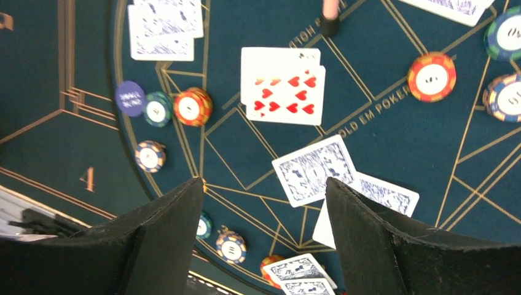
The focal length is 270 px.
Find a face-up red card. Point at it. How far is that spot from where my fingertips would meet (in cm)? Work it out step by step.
Where the fingertips would meet: pixel (261, 198), depth ≈ 14.8 cm
Face-up red card: pixel (282, 86), depth ≈ 30.3 cm
Forward = object depth - fingertip depth = 30.3 - 14.8 = 15.5 cm
Right of the fingertips ≈ 2.2 cm
Down from the fingertips ≈ -10.0 cm
Distance = √(forward² + right² + down²) = √(15.5² + 2.2² + (-10.0)²) = 18.6 cm
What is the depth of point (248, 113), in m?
0.322
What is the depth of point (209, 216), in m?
0.377
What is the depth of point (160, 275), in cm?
8.9
